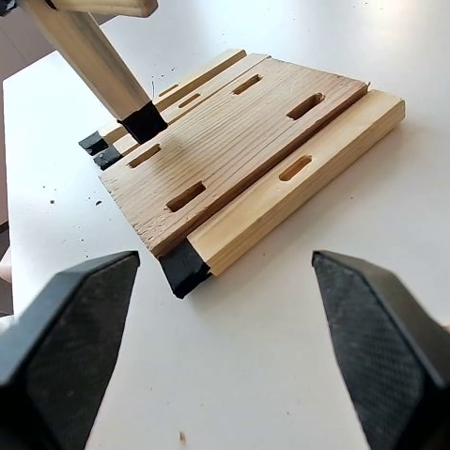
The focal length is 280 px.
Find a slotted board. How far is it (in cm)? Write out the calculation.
Location: (172, 182)
Opposite edges: (128, 218), (314, 69)
Span in the image = √((314 − 128)² + (218 − 69)²) = 238 px
Actual span ≈ 21.8 cm
Depth = focal length × actual span / span in the image = 280 × 21.8 / 238 = 25.6 cm
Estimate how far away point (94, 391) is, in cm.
7.1
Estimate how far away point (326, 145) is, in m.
0.212
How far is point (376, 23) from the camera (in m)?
0.339
